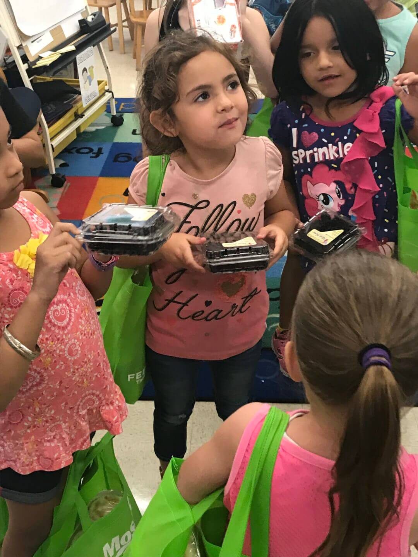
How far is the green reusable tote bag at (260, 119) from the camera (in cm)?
160.8
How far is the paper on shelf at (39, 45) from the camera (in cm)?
321.1
